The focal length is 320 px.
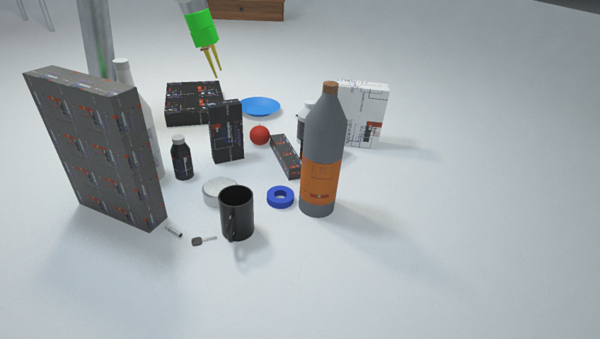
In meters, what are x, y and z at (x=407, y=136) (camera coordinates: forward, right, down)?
(1.118, 0.371, -0.114)

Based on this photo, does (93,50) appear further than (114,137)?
Yes

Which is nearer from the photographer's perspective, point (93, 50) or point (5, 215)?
point (5, 215)

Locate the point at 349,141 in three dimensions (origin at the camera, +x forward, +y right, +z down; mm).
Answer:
(1026, 156, -89)

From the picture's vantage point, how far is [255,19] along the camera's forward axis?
251.7cm

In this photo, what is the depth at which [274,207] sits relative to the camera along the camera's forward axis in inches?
30.61

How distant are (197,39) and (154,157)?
32.4 centimetres

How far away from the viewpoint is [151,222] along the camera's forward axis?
68.3cm

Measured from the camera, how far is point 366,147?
1.032 meters

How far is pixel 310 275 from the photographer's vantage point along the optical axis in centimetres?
62.9

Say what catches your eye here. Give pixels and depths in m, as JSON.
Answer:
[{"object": "box", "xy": [226, 130], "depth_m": 0.867}, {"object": "bottle", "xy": [181, 158], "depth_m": 0.805}]

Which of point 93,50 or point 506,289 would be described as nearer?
point 506,289

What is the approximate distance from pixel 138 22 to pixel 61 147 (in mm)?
1963

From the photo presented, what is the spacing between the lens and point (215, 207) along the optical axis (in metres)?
0.762

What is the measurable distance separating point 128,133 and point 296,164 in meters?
0.426

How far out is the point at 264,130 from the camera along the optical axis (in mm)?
980

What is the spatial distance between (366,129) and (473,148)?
0.386 m

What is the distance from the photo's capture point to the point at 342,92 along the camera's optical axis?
0.936 metres
